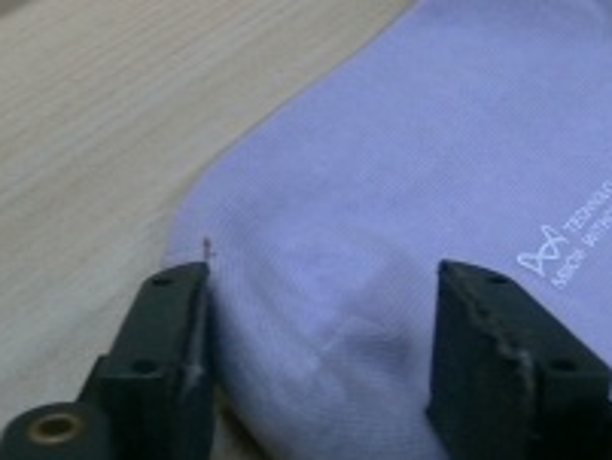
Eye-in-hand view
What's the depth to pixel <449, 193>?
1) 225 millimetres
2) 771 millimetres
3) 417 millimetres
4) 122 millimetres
4
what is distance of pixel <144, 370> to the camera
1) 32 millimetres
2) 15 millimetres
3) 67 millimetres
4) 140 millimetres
3
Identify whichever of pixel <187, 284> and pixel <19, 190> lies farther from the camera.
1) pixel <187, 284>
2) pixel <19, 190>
2
